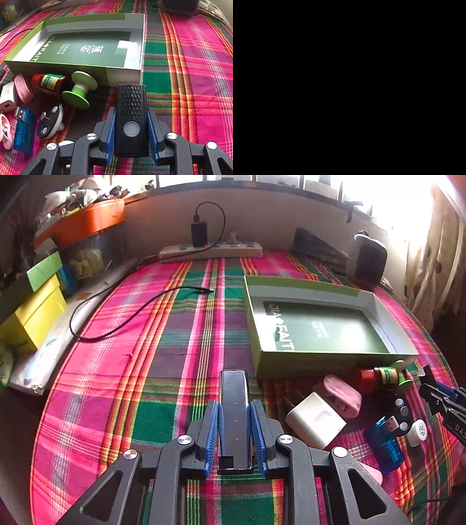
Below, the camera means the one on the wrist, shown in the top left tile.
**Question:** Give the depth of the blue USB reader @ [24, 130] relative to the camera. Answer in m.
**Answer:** 0.103 m

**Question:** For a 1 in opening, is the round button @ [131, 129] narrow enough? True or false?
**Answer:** true

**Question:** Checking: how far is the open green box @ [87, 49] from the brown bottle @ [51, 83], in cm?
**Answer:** 10.1 cm

